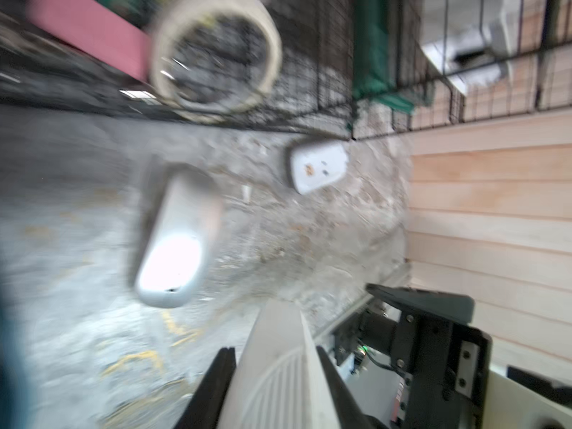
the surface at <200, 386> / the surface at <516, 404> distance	220 millimetres
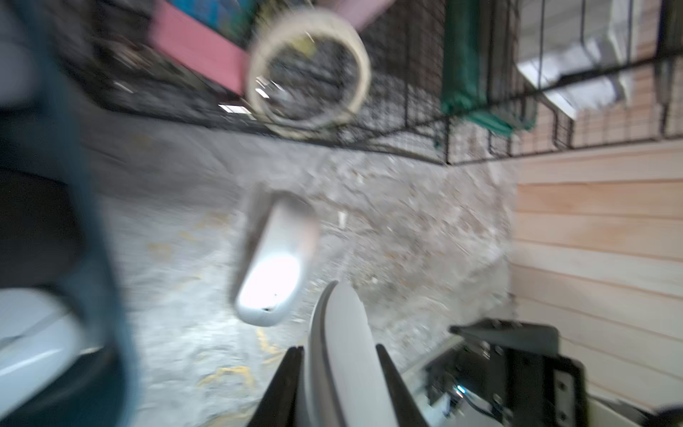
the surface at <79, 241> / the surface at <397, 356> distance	358 millimetres
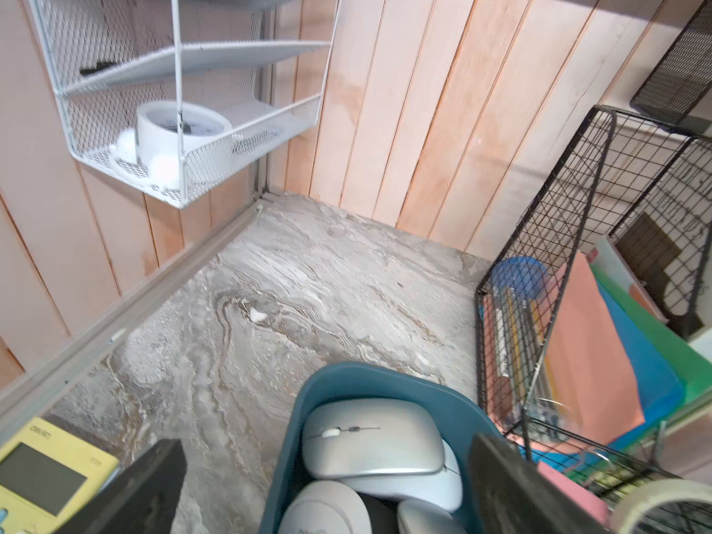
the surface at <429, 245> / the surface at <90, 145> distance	477 millimetres
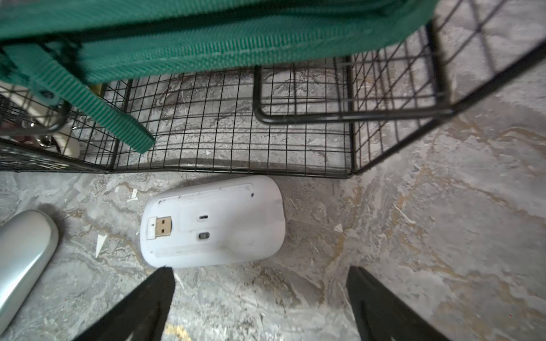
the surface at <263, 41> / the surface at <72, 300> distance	245 millimetres
